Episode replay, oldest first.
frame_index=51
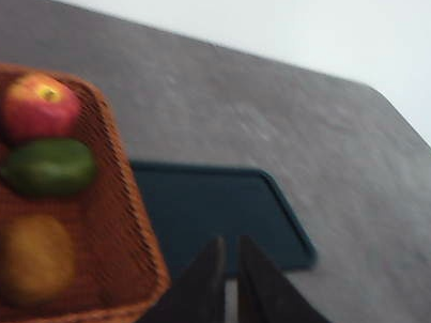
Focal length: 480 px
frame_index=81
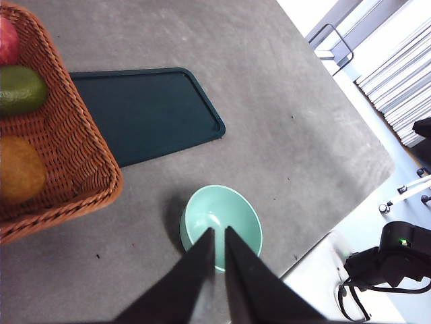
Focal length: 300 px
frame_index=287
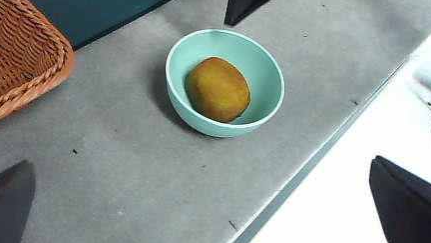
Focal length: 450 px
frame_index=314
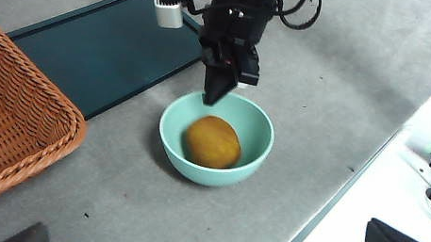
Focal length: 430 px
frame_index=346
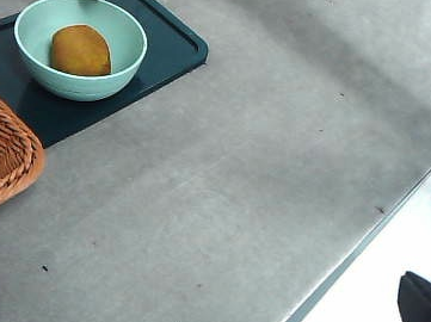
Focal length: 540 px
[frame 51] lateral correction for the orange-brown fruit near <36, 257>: Left
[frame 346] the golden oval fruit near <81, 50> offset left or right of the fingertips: Left: 11.3 cm
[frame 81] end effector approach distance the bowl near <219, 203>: 30.0 cm
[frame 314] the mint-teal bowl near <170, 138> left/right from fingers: Left: 4.3 cm
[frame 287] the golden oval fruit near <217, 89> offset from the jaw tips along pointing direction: 30.6 cm
